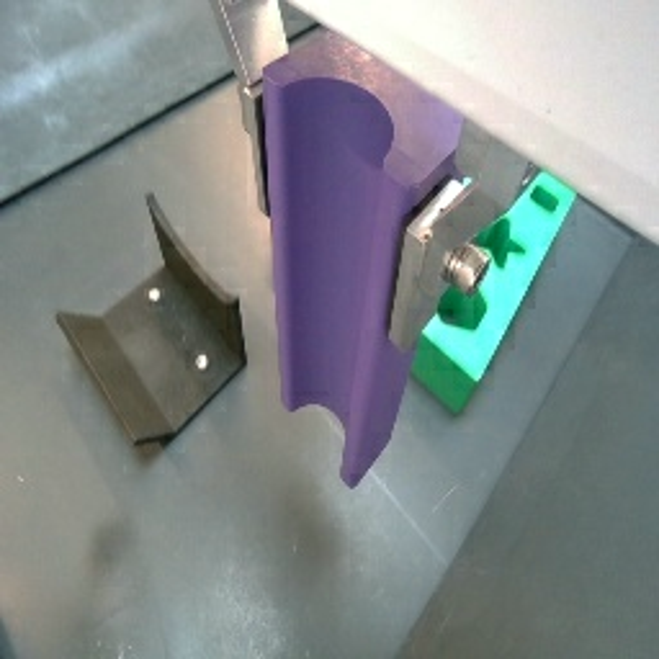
Input: 0.18 meters — is the surface at <598, 541> closer than that to the camera?
Output: no
Input: Range to the surface at <276, 510> in m? A rough figure will do.
Output: 0.31 meters or so.
Input: Is the surface at <27, 423> more distant from the camera than 0.5 meters?
Output: no
